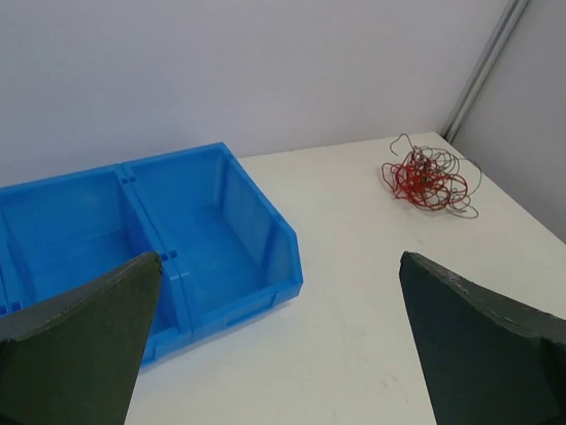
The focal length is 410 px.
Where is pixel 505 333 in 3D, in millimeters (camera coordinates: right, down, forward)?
(44, 24, 79)

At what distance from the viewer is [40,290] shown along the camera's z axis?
1.634ft

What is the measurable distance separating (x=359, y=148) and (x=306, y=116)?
158 millimetres

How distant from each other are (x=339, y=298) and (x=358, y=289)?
0.119 feet

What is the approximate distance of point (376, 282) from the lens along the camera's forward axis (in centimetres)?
60.9

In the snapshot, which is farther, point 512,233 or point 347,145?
point 347,145

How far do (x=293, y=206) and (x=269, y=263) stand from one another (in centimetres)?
16.8

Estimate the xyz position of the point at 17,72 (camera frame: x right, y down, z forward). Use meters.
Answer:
(-0.335, -0.176, 0.506)

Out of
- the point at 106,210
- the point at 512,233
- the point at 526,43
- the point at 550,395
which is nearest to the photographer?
the point at 550,395

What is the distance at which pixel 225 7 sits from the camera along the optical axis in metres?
0.564

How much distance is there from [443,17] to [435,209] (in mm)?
360

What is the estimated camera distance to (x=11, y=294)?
0.383m

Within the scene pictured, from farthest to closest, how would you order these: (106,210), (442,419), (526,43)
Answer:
(526,43) → (106,210) → (442,419)

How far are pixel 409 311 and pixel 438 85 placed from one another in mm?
856

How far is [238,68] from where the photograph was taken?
64.0 cm

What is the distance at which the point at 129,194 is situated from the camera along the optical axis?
0.500m

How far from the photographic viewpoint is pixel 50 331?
8.0 cm

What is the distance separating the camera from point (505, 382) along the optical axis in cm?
7.9

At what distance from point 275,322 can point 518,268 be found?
0.441m

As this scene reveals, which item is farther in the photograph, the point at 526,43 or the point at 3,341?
the point at 526,43

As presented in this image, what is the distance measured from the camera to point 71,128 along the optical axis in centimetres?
58.7

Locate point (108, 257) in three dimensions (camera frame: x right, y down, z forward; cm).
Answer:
(-23.9, 6.1, 55.2)
